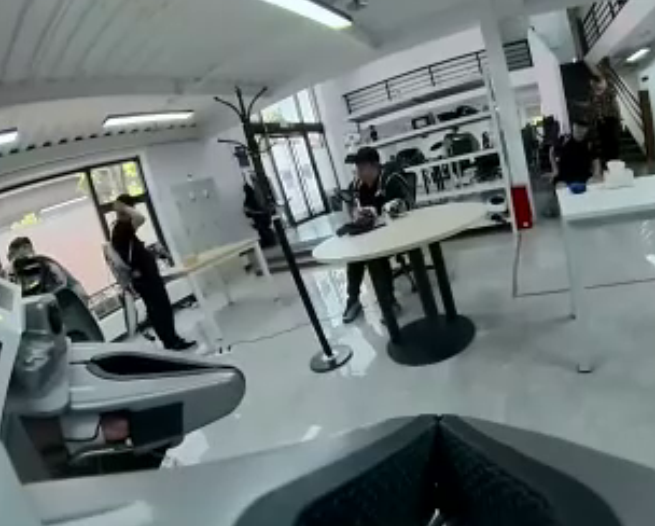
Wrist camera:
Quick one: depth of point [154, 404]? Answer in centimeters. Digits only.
15.3
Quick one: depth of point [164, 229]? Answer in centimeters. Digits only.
556.8
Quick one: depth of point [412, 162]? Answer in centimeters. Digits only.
369.1
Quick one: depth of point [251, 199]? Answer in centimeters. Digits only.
581.4
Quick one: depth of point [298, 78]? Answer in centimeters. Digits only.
457.2
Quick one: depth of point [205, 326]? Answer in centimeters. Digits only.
379.8
